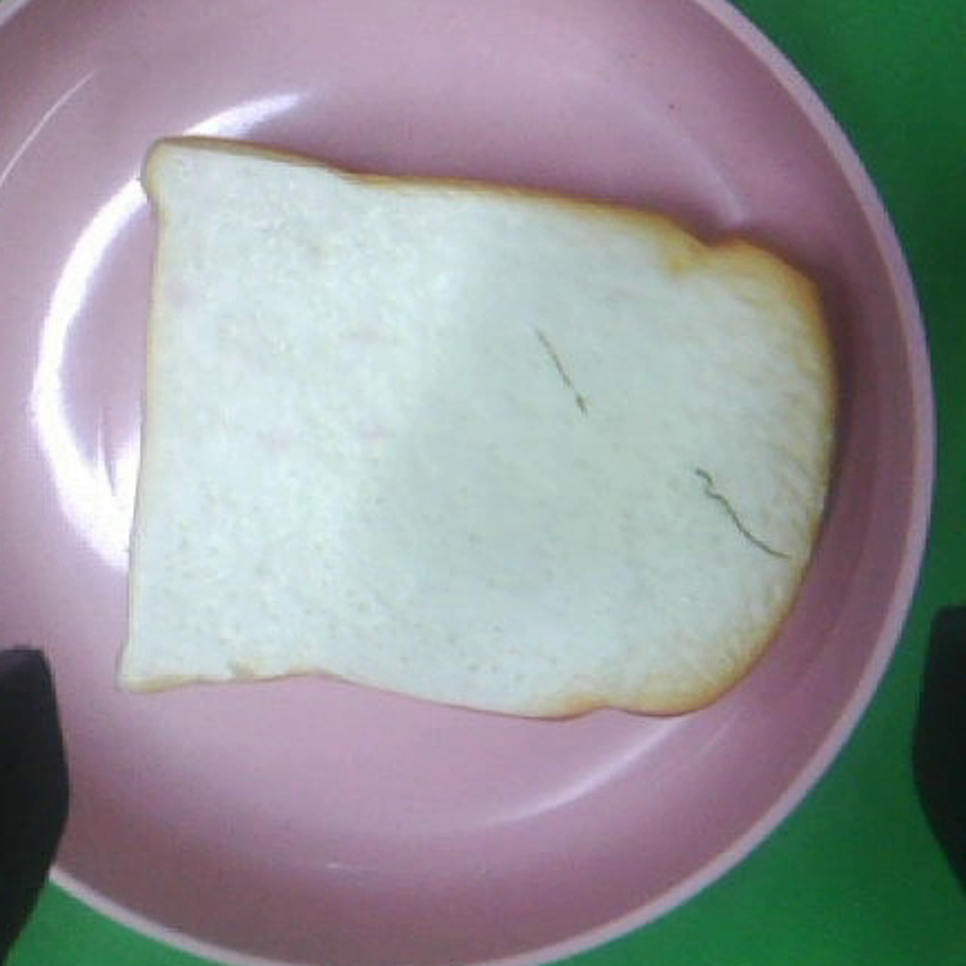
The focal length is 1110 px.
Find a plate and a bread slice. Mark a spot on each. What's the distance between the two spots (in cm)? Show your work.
Plate: at (321, 829), depth ≈ 23.8 cm
Bread slice: at (490, 444), depth ≈ 21.1 cm
Difference in the image plane ≈ 9.0 cm
Depth difference = 23.8 − 21.1 = 2.7 cm
Distance = √(difference in the image plane² + depth difference²) = √(9.0² + 2.7²) = 9.4 cm
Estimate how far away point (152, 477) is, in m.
0.211
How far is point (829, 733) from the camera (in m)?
0.209
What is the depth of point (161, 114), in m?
0.223
